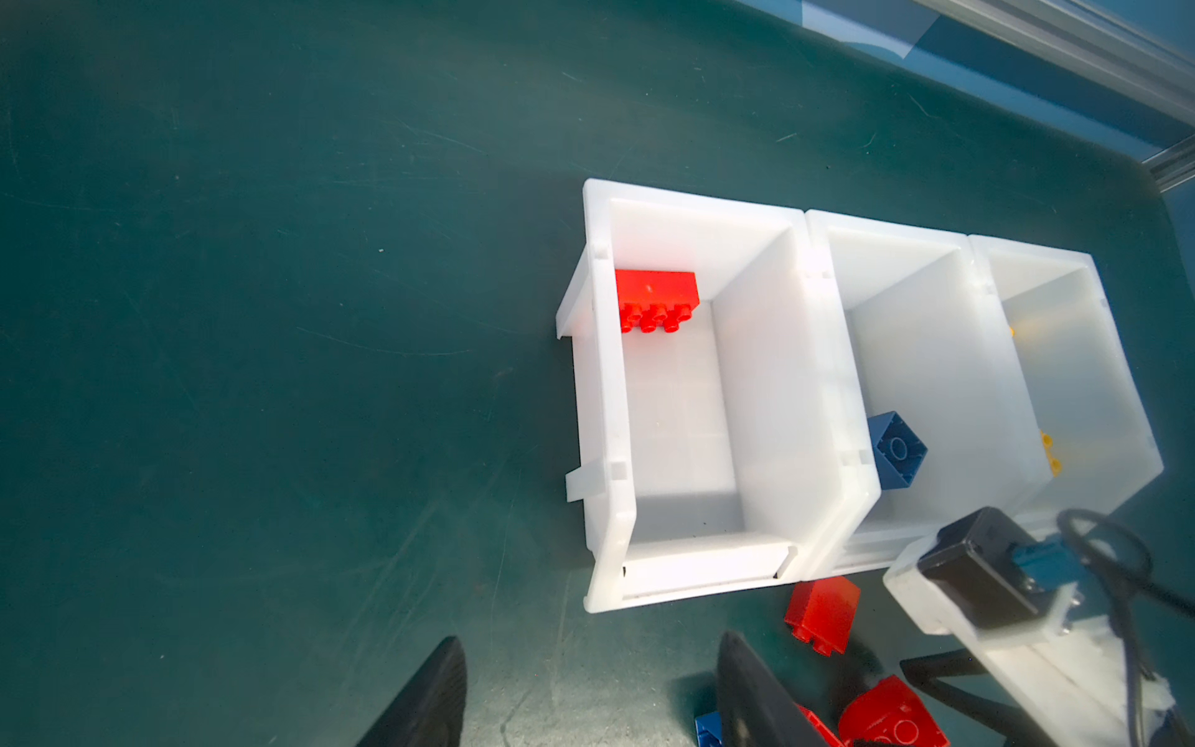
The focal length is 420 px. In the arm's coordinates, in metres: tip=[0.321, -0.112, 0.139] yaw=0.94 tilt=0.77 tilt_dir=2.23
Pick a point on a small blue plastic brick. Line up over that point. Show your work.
Small blue plastic brick: at (898, 449)
Going straight down, the gripper lands at: (520, 577)
Gap right in the picture ≈ 0.222 m
Gap up in the picture ≈ 0.064 m
Picture right, in the arm's axes = (cos(yaw), sin(yaw)) = (cos(0.94), sin(0.94)) = (0.590, 0.808)
Picture up, in the arm's axes = (-sin(yaw), cos(yaw)) = (-0.808, 0.590)
Move = gap right * picture right + gap up * picture up = 0.222 * (0.590, 0.808) + 0.064 * (-0.808, 0.590) = (0.079, 0.217) m
Target = tip + move = (0.321, -0.112) + (0.079, 0.217) = (0.400, 0.105) m
Length of the move = sqrt(0.079^2 + 0.217^2) = 0.231 m
Lined up before moving (within 0.02 m)? 0.231 >= 0.02, so no
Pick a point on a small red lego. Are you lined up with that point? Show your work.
Small red lego: at (890, 717)
Going straight down, the gripper lands at: (520, 577)
Gap right in the picture ≈ 0.200 m
Gap up in the picture ≈ -0.071 m
Picture right, in the arm's axes = (cos(yaw), sin(yaw)) = (cos(0.94), sin(0.94)) = (0.590, 0.808)
Picture up, in the arm's axes = (-sin(yaw), cos(yaw)) = (-0.808, 0.590)
Move = gap right * picture right + gap up * picture up = 0.200 * (0.590, 0.808) + (-0.071) * (-0.808, 0.590) = (0.175, 0.120) m
Target = tip + move = (0.321, -0.112) + (0.175, 0.120) = (0.496, 0.008) m
Length of the move = sqrt(0.175^2 + 0.120^2) = 0.212 m
Lined up (within 0.02 m)? 0.212 >= 0.02, so no
